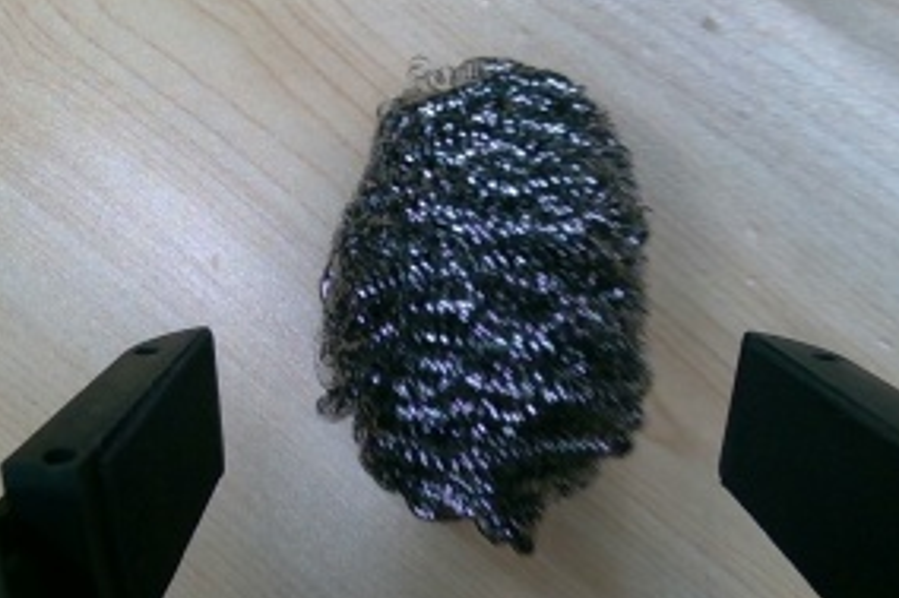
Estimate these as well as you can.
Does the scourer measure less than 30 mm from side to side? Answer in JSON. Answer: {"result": false}
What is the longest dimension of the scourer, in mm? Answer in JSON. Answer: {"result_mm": 68}
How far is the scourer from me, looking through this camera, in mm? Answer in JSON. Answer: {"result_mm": 87}
